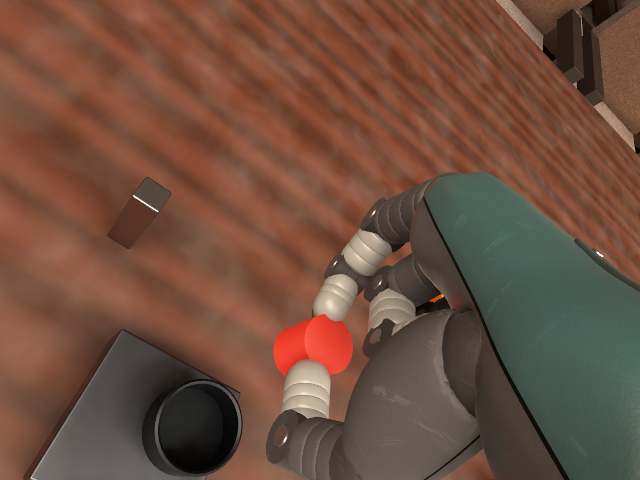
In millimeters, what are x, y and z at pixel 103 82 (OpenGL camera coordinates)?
(-183, 133, -404)

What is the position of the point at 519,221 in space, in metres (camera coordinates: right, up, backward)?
(0.045, 0.004, -0.108)

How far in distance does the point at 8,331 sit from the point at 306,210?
10.72 inches

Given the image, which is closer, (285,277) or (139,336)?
(139,336)

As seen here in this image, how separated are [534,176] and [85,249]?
27.99 inches

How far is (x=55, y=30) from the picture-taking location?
0.396 metres

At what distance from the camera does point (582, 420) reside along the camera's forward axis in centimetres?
6.8

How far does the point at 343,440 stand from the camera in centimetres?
11.7

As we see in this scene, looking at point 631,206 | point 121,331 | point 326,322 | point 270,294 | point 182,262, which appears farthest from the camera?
point 631,206

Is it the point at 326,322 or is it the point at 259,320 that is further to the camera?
the point at 259,320

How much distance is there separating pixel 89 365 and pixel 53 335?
3.0cm

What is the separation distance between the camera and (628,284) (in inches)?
3.48

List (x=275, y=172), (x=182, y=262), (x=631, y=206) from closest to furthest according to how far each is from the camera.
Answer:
(x=182, y=262), (x=275, y=172), (x=631, y=206)

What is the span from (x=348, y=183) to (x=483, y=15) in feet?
2.027

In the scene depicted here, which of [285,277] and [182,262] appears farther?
[285,277]

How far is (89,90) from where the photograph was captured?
39.4cm

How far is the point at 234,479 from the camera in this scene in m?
0.348

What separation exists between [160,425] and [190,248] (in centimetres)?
14.5

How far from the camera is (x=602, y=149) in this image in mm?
1041

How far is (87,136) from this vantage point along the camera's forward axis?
0.379 m

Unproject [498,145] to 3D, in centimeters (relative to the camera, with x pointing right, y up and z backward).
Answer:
(28.8, 15.3, -77.1)

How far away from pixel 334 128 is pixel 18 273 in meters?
0.355

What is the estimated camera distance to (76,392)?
30.8cm
